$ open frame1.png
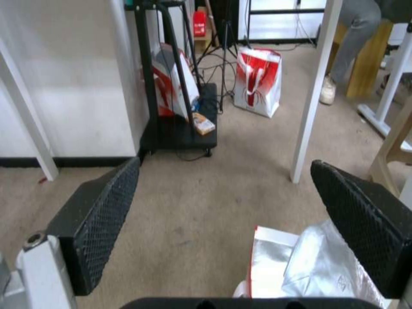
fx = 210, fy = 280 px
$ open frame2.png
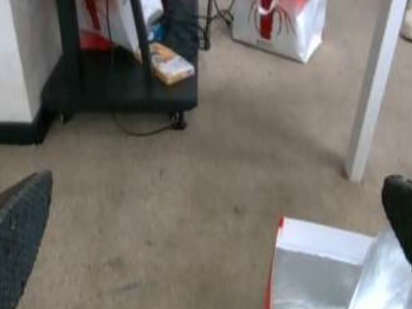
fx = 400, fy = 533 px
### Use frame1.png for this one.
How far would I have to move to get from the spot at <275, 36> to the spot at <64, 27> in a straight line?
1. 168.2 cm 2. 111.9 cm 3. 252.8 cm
3

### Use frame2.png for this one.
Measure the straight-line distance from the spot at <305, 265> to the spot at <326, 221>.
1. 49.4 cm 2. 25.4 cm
1

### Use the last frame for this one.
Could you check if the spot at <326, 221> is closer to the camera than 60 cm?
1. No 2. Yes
1

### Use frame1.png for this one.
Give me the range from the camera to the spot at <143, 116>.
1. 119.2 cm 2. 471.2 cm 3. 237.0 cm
1

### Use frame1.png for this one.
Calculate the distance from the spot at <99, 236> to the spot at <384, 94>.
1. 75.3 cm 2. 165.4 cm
2

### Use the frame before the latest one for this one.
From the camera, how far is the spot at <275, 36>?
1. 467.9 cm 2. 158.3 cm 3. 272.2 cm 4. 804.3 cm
3

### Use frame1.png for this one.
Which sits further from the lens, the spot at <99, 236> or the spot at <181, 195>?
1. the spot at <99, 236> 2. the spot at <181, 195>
2

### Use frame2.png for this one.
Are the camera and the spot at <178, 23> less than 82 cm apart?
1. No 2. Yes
1

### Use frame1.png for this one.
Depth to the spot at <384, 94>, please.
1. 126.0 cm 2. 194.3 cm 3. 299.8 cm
1

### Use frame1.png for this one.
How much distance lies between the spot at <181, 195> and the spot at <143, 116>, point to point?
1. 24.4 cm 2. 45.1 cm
2

